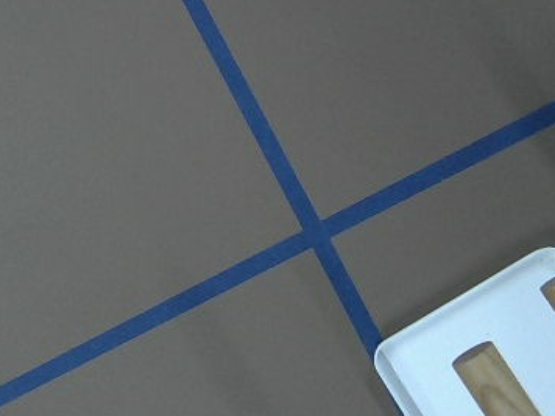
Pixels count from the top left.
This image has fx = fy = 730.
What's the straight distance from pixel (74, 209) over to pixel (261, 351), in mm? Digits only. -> 126
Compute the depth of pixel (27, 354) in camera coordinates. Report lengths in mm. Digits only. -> 390
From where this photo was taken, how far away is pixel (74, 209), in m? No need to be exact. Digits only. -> 0.39
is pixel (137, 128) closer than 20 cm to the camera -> no
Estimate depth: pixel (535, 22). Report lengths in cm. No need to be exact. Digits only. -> 37
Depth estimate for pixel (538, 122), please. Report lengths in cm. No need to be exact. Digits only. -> 37
